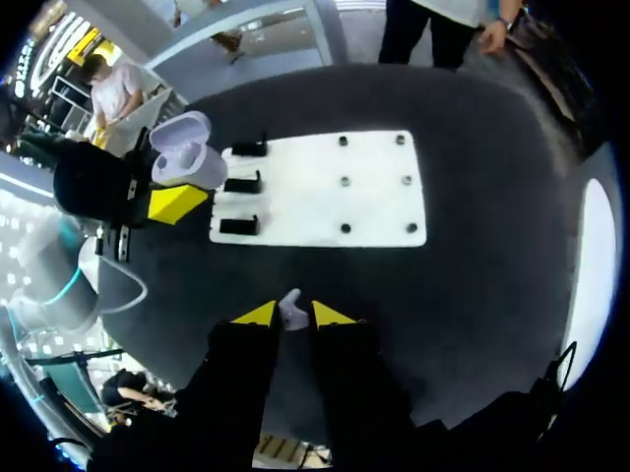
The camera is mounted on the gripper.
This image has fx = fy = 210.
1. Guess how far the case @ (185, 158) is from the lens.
About 10.5 centimeters from the camera.
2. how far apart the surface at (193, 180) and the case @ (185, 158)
Roughly 1.4 centimeters.
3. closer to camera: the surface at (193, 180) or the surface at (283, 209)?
The surface at (193, 180) sits closer.
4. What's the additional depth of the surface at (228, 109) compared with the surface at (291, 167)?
Roughly 6.9 centimeters.
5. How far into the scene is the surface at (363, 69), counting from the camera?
It's about 28.8 centimeters away.
